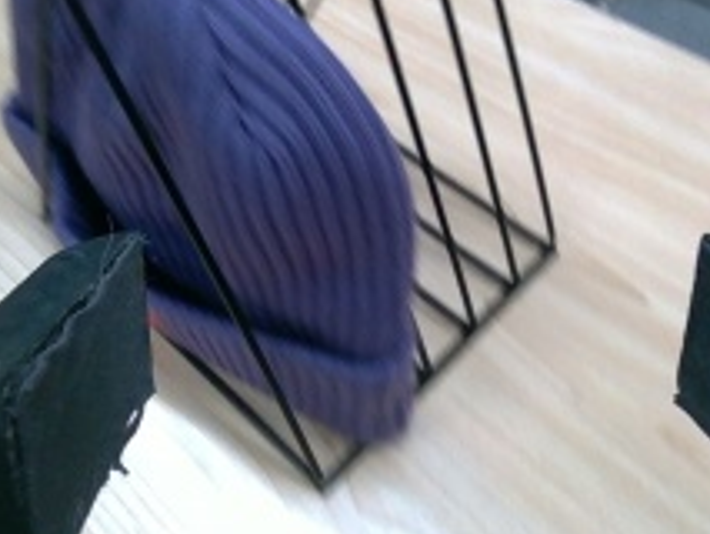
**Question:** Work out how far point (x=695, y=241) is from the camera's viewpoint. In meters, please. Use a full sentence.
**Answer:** Point (x=695, y=241) has a depth from the camera of 0.35 m.

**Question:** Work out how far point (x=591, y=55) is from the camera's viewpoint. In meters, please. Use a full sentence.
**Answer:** Point (x=591, y=55) has a depth from the camera of 0.44 m.

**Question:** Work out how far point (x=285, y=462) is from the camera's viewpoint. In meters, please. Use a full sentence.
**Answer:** Point (x=285, y=462) has a depth from the camera of 0.28 m.

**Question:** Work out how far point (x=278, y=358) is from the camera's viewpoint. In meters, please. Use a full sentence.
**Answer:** Point (x=278, y=358) has a depth from the camera of 0.26 m.

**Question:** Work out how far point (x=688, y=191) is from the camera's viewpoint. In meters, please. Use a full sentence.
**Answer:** Point (x=688, y=191) has a depth from the camera of 0.37 m.

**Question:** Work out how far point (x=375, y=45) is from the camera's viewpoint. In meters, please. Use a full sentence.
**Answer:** Point (x=375, y=45) has a depth from the camera of 0.44 m.

